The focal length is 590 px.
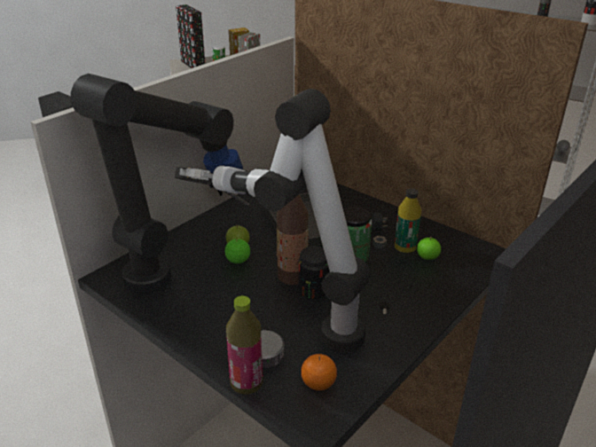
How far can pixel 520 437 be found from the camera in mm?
1126

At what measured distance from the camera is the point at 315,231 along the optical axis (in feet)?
5.558

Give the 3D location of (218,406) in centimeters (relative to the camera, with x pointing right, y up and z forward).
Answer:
(-30.1, -69.4, 223.6)

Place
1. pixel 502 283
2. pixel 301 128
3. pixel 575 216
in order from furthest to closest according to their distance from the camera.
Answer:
pixel 301 128, pixel 575 216, pixel 502 283

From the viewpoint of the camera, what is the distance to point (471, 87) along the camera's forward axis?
153.5 cm

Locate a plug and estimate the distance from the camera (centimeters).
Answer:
(378, 222), 168.1 centimeters

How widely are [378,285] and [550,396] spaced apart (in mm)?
450

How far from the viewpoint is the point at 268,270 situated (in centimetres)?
154.2

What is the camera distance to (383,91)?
1711 mm

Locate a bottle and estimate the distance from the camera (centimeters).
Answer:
(244, 348), 112.6 centimeters

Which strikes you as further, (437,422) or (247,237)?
(437,422)

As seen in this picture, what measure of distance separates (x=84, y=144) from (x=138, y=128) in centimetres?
15.6

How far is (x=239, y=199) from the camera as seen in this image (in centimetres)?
173.1

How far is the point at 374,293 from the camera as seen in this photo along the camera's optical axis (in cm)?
146.8

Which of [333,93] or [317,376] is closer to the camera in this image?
[317,376]

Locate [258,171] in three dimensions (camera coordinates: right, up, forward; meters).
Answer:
(-0.079, 0.103, 1.179)

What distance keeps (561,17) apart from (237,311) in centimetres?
221.9

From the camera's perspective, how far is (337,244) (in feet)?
3.883

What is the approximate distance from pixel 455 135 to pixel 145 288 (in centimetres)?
91.0
